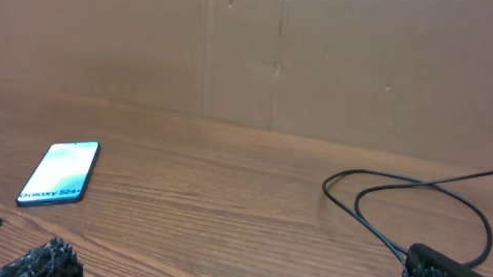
**Question:** The phone at (55, 186): nearer than 700 mm to the end effector's fingertips?
**Answer:** Yes.

